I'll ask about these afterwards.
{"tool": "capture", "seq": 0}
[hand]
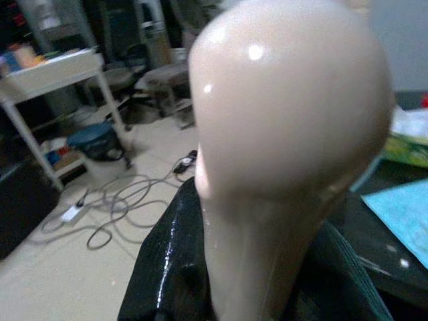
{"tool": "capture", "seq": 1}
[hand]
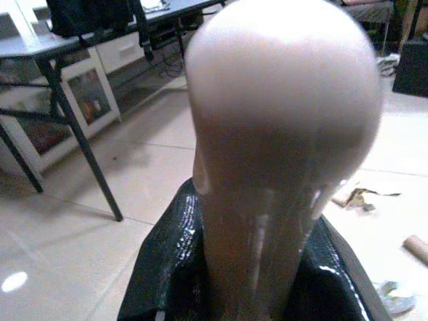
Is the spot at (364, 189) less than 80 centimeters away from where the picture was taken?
No

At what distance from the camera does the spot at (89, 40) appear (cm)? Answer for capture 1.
82.7 centimeters

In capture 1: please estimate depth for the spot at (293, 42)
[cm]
4.9 centimeters

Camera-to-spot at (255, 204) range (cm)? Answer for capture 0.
6.0 centimeters

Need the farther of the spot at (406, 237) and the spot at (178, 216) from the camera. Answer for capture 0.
The spot at (406, 237)

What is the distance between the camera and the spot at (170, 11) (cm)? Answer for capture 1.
114.7 centimeters

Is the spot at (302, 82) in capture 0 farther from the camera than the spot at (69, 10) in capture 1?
No

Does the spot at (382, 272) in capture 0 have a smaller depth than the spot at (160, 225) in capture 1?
No

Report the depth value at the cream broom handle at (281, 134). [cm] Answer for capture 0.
5.4 centimeters

